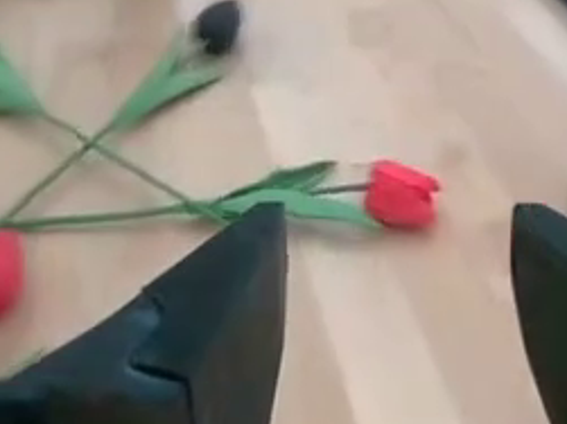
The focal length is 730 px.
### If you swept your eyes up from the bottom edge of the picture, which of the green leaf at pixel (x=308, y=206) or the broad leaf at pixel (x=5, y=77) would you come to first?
the green leaf

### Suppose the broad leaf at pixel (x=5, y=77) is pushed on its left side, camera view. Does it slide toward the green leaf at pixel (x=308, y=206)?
yes

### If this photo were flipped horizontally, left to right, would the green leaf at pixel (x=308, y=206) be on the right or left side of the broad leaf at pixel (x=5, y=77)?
left

